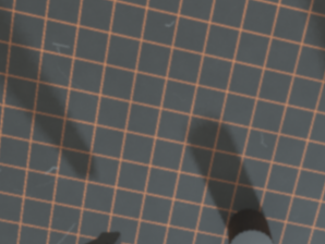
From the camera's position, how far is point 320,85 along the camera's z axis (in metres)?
0.134

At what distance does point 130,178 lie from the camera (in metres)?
0.154

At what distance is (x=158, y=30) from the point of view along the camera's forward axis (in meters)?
0.142

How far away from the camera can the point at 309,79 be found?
0.134m

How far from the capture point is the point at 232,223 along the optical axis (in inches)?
5.59

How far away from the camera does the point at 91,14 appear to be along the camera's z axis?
0.146m

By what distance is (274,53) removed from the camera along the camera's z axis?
0.135 meters
